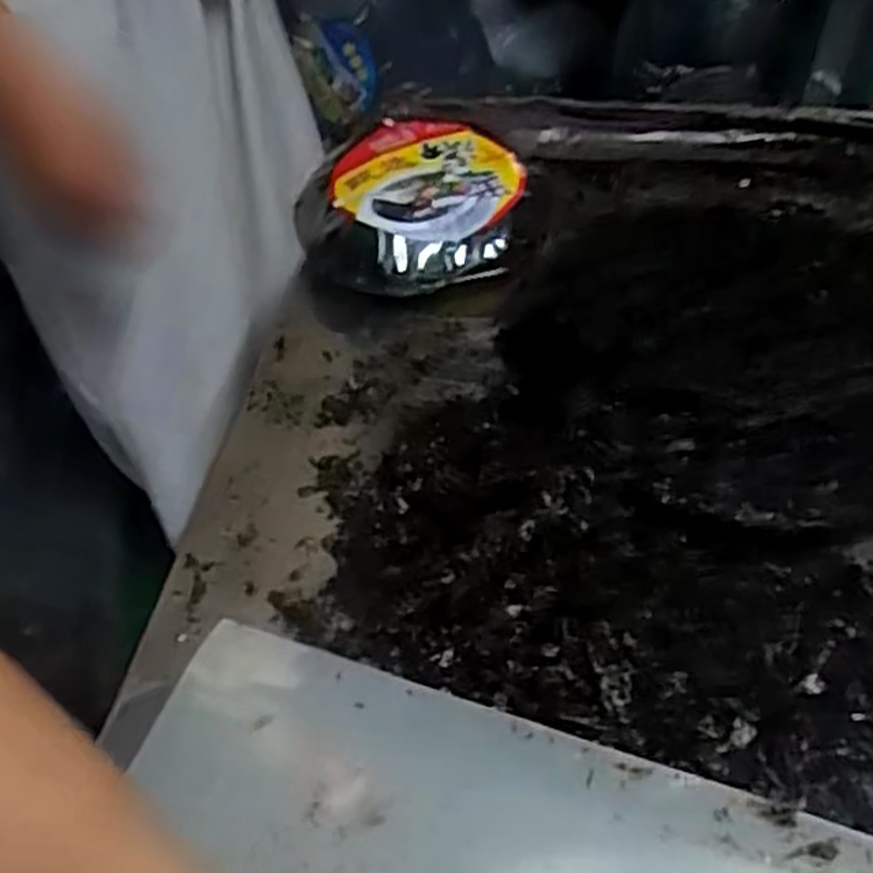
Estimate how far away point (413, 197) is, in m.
0.574
